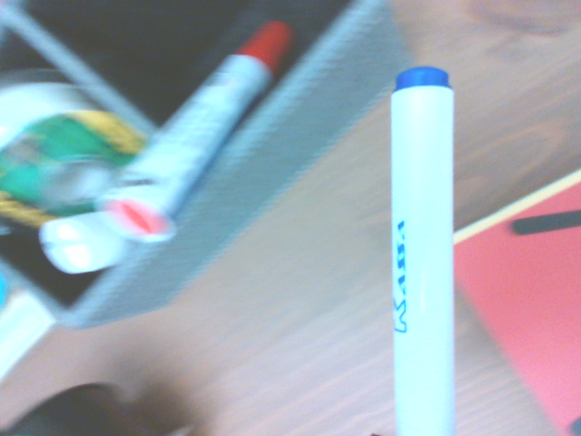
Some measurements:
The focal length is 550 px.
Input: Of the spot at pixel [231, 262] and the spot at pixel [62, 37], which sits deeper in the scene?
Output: spot at pixel [231, 262]
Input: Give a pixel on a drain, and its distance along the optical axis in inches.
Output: no drain in view
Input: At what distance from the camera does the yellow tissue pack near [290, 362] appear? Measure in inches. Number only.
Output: no yellow tissue pack visible
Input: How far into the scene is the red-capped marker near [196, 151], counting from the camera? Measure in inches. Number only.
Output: 6.8
